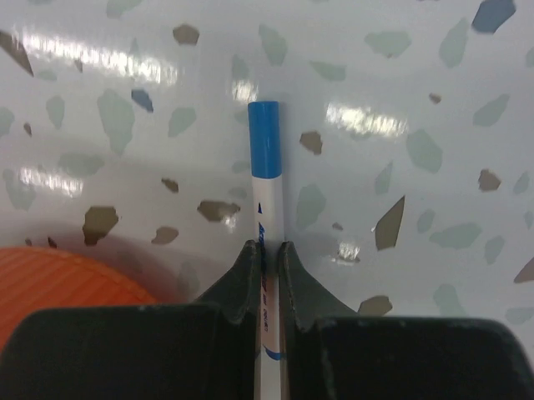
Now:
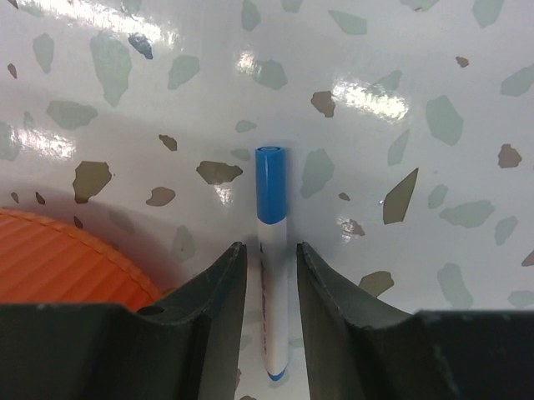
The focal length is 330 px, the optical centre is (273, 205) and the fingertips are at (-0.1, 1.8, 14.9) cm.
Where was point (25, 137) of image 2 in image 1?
[38, 189]
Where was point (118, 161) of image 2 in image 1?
[125, 204]
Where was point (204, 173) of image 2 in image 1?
[204, 212]
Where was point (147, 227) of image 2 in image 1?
[153, 265]
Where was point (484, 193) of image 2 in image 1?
[469, 216]
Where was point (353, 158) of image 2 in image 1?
[343, 190]
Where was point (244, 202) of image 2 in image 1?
[243, 236]
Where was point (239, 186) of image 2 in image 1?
[237, 221]
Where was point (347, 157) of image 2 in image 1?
[337, 190]
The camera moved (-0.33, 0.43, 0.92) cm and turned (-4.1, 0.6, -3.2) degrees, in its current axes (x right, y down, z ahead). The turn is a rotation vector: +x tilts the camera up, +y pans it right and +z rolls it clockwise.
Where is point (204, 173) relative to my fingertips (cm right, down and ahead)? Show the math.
In image 1: (204, 212)
Lens distortion: small
Without the rotation = (204, 212) rotated by (4.1, -0.6, 3.2) degrees = (201, 184)
Shift in y = 184 − 173 = 11 px
Pixels from centre = 184 − 205 = -21 px
Depth = (focal length × move down − pixels from centre × move ahead) ÷ shift = (330 × 0.43 − (-21) × 0.92) ÷ 11 = (141.9 − (-19.32)) ÷ 11 = 161.22 ÷ 11 = 14.7 cm
Right of the camera = (x − centre x) × depth ÷ focal length = (204 − 273) × 14.7 ÷ 330 = -3.1 cm
Down from the camera = (y − centre y) × depth ÷ focal length = (173 − 205) × 14.7 ÷ 330 = -1.4 cm
Offset = (right, down, depth) − fingertips = (-3.1, -1.4, 14.7) − (-0.1, 1.8, 14.9) = (-3.0, -3.2, -0.2) cm
If I closed now, would that point be between the fingertips? no
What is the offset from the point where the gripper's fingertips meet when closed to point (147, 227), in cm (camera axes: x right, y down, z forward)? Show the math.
In image 1: (153, 265)
Lens distortion: small
Without the rotation = (153, 265) rotated by (4.1, -0.6, 3.2) degrees = (148, 234)
Shift in y = 234 − 227 = 7 px, too small to triangulate
Estimated depth ≈ 15.4 cm
Right of the camera = (x − centre x) × depth ÷ focal length = (147 − 273) × 15.4 ÷ 330 = -5.9 cm
Down from the camera = (y − centre y) × depth ÷ focal length = (227 − 205) × 15.4 ÷ 330 = 1.0 cm
Offset = (right, down, depth) − fingertips = (-5.9, 1.0, 15.4) − (-0.1, 1.8, 14.9) = (-5.8, -0.8, 0.5) cm
If I closed now, would that point be between the fingertips? no
